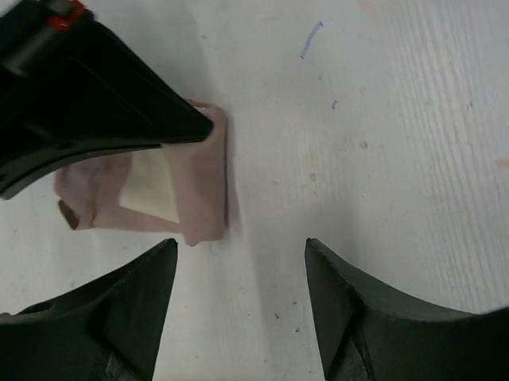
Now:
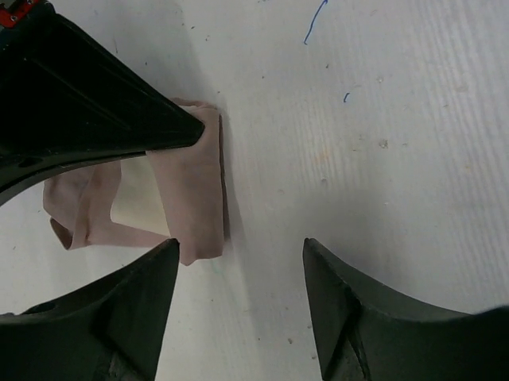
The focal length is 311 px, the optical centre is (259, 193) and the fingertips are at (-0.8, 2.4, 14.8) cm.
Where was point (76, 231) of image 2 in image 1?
[84, 213]
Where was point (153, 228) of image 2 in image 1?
[162, 214]
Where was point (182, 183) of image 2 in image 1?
[191, 174]
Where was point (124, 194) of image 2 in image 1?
[134, 182]
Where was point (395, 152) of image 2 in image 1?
[373, 152]
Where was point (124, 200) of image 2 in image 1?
[134, 187]
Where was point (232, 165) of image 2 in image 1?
[234, 159]
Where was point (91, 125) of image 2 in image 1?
[118, 117]
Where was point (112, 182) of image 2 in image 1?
[122, 171]
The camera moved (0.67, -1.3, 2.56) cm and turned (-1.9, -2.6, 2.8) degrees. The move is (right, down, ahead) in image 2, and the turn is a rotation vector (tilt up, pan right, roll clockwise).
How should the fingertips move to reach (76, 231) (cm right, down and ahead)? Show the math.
Match in image 1: (84, 213)
Lens distortion: small
With the camera's turn undone = (84, 213) rotated by (1.9, 2.6, -2.8) degrees = (103, 210)
Disparity in x = 103 - 76 = 27 px
Pixels from centre = 103 - 259 = -156 px
Depth = (focal length × move right - pixels from centre × move ahead) / disparity = (311 × 0.67 - (-156) × 2.56) / 27 = (208.37 - (-399.36)) / 27 = 607.73 / 27 = 22.5 cm
Right of the camera ≈ -13.4 cm
Down from the camera ≈ 2.8 cm
Offset = (right, down, depth) - fingertips = (-13.4, 2.8, 22.5) - (-0.8, 2.4, 14.8) = (-12.6, 0.4, 7.7) cm
If I closed now, would that point be between the fingertips? no
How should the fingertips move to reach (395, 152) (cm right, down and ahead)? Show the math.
Match in image 1: (373, 152)
Lens distortion: small
With the camera's turn undone = (373, 152) rotated by (1.9, 2.6, -2.8) degrees = (387, 135)
Disparity in y = 135 - 152 = -17 px
Pixels from centre = 135 - 193 = -58 px
Depth = (focal length × move down - pixels from centre × move ahead) / disparity = (311 × (-1.3) - (-58) × 2.56) / (-17) = (-404.3 - (-148.48)) / (-17) = -255.82 / (-17) = 15.0 cm
Right of the camera = (x - centre x) × depth / focal length = (395 - 259) × 15.0 / 311 = 6.6 cm
Down from the camera = (y - centre y) × depth / focal length = (152 - 193) × 15.0 / 311 = -2.0 cm
Offset = (right, down, depth) - fingertips = (6.6, -2.0, 15.0) - (-0.8, 2.4, 14.8) = (7.4, -4.4, 0.2) cm
If I closed now, would that point be between the fingertips? no
